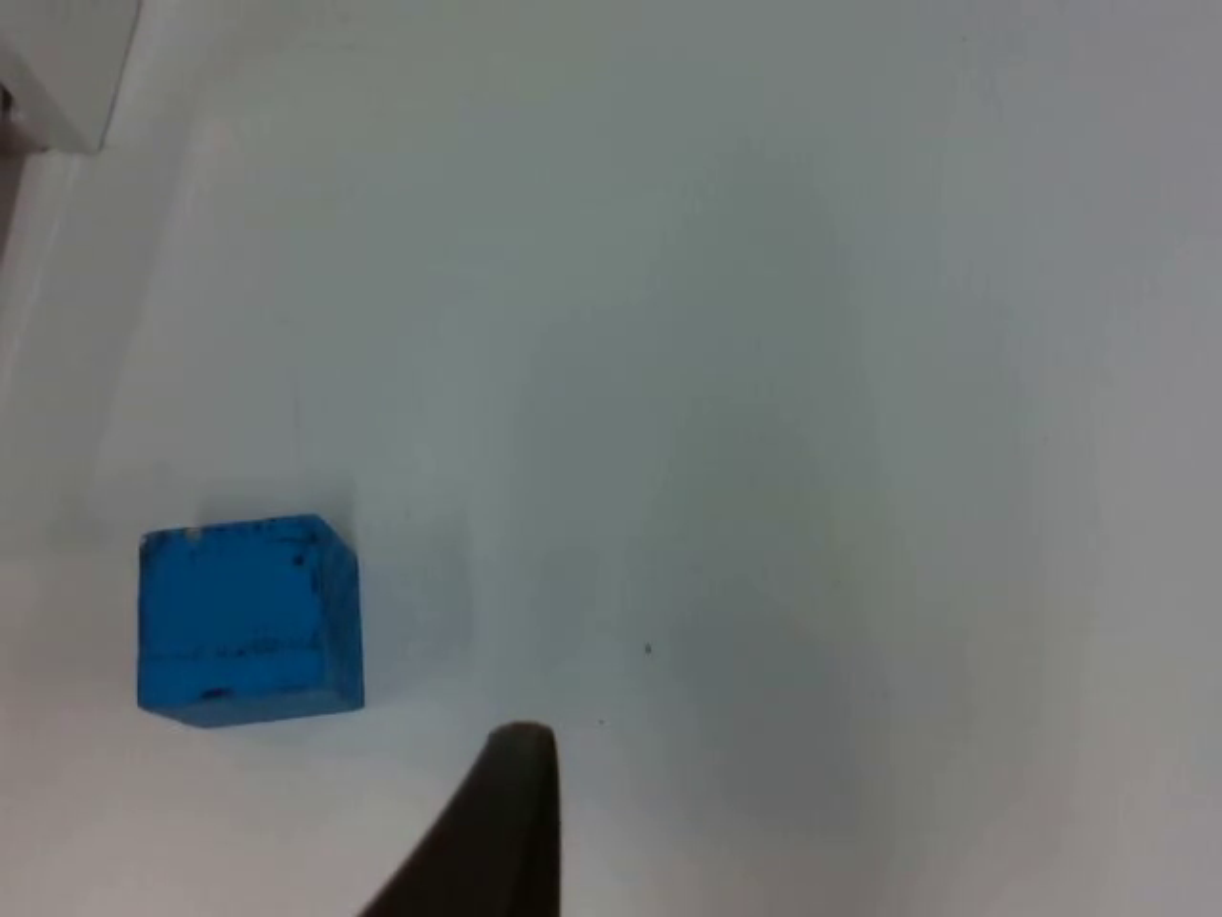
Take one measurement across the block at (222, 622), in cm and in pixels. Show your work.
Real size ≈ 6.4 cm
Edge pixels: (138, 627), (359, 615)
Apparent size = √((359 − 138)² + (627 − 615)²) = 221 px
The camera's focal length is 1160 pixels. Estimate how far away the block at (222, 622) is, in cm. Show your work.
Depth = focal length × real size / apparent size = 1160 × 6.4 / 221 = 33.6 cm
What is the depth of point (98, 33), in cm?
41.7
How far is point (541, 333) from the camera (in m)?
0.402
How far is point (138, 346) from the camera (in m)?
0.399
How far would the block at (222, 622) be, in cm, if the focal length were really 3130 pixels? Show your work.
Depth = focal length × real size / apparent size = 3130 × 6.4 / 221 = 90.6 cm
